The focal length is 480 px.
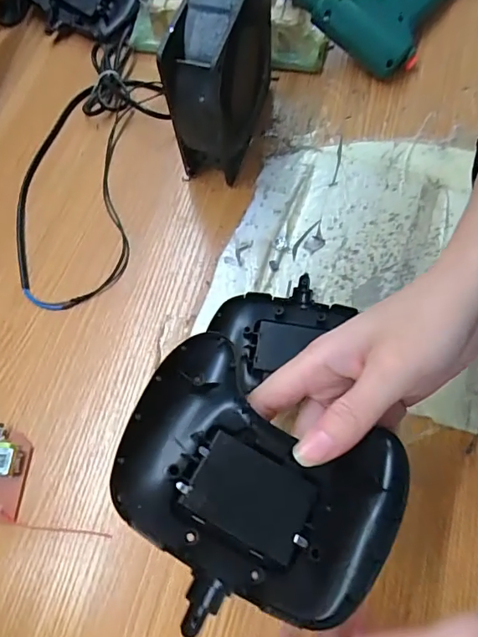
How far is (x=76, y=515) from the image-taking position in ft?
1.01

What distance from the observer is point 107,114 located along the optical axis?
1.392ft

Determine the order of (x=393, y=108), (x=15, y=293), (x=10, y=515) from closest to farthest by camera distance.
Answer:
1. (x=10, y=515)
2. (x=15, y=293)
3. (x=393, y=108)

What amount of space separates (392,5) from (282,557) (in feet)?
1.48

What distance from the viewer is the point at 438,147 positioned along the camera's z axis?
1.299 ft

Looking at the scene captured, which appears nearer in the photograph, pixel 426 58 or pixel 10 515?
pixel 10 515

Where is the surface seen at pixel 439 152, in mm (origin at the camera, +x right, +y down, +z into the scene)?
(167, -138, 394)

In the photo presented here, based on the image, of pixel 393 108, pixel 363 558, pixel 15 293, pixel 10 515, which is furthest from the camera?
pixel 393 108

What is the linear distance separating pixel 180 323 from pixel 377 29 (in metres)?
0.31

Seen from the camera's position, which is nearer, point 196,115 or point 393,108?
point 196,115

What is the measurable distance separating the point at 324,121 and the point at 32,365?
1.016 ft

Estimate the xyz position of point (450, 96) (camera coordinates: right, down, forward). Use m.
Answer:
(0.187, -0.197, 0.418)

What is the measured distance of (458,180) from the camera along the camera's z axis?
0.38 metres

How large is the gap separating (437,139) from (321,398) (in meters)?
0.28

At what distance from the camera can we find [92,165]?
41.3cm

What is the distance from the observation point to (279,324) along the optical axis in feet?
1.09

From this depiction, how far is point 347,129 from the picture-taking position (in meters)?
0.41

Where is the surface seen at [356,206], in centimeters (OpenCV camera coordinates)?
(9.3, -8.9, 37.9)

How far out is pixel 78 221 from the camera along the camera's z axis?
15.54 inches

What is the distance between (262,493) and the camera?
20.9 centimetres

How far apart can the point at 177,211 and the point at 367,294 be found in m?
0.17

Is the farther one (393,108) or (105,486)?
(393,108)

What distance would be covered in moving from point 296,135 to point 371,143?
6.4 cm
